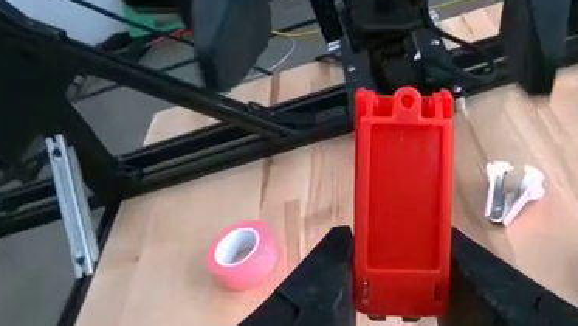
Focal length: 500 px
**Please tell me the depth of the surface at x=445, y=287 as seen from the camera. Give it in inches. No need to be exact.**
3 inches

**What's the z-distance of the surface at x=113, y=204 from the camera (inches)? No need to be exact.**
25 inches

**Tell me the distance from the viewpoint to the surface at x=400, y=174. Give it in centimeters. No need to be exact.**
9 centimeters

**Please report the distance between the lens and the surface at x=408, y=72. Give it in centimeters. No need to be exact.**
52 centimeters

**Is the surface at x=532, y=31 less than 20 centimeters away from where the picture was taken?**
yes

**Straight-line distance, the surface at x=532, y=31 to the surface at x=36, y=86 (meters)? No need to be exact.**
0.53 meters

